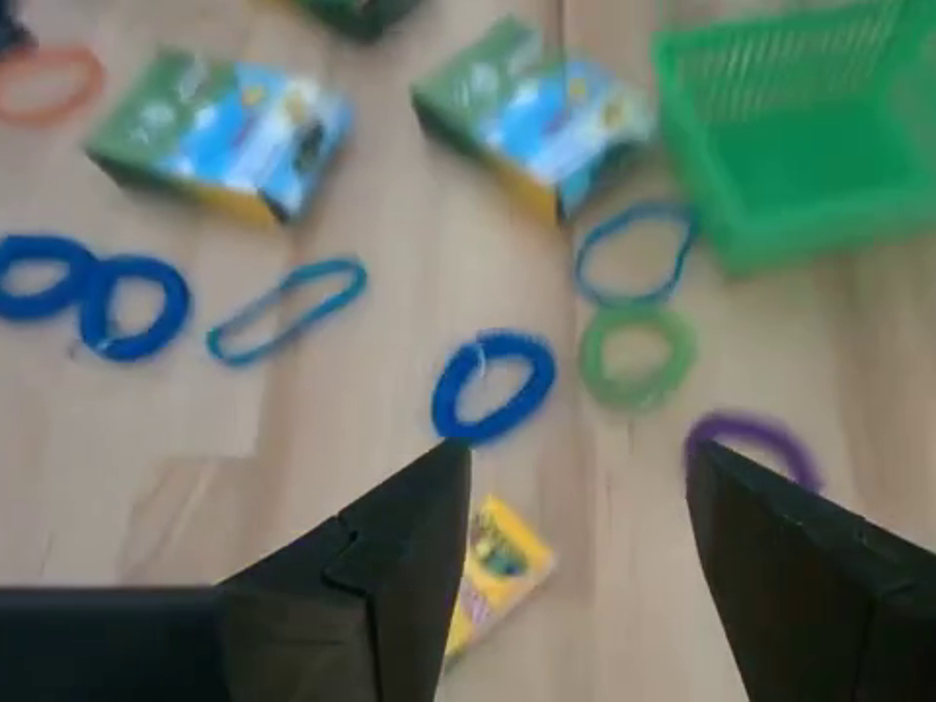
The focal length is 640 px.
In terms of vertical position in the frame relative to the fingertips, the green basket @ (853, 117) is further up.
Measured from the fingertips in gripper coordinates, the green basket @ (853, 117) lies 16.3 cm to the right, 5.5 cm up and 27.2 cm forward.
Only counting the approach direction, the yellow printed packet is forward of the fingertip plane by 9.3 cm.
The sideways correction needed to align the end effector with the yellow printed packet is 2.0 cm to the left.
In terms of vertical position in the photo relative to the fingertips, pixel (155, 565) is further down.
